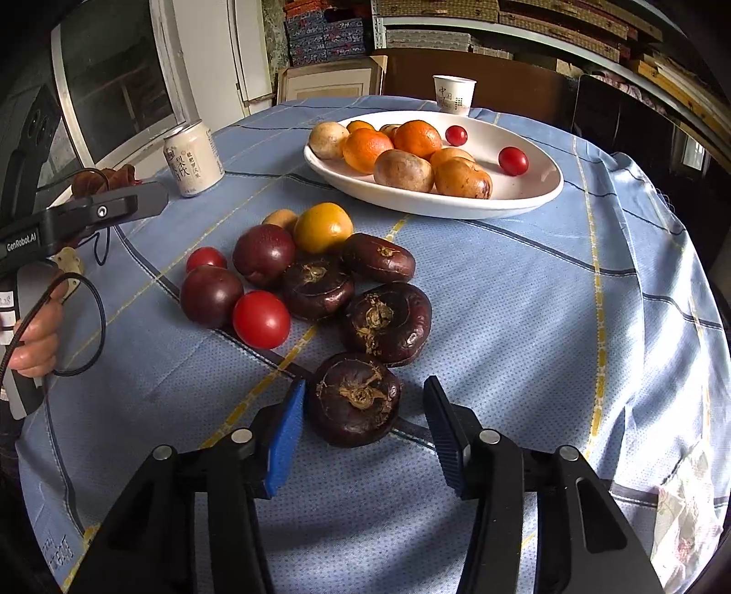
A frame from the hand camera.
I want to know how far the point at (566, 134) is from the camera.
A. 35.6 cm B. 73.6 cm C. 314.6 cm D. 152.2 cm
A
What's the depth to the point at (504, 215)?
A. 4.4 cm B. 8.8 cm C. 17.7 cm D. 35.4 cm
C
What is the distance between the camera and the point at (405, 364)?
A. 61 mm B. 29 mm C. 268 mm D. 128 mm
D
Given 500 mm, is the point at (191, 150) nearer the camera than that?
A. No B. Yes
B
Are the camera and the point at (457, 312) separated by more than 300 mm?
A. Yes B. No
B
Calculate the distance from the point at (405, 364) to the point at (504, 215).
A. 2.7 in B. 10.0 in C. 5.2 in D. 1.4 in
C
